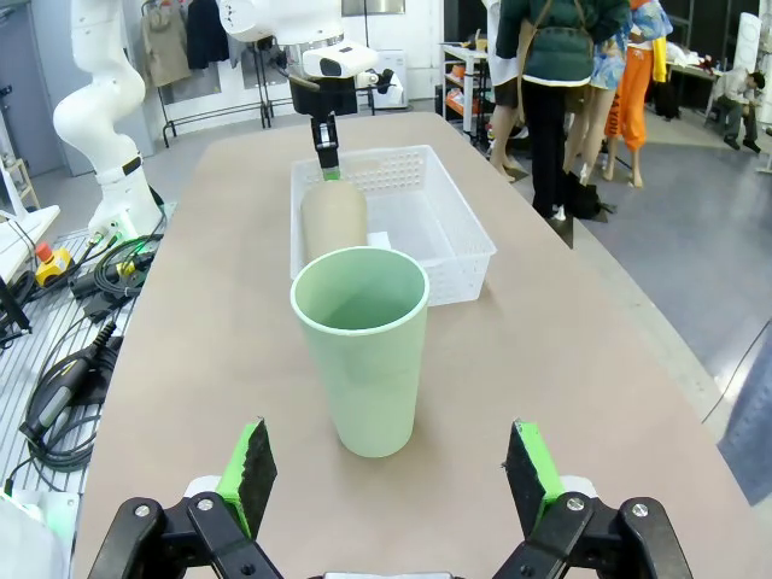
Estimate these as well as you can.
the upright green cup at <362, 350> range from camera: 24.9 centimeters
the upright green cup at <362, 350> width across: 6.9 centimeters
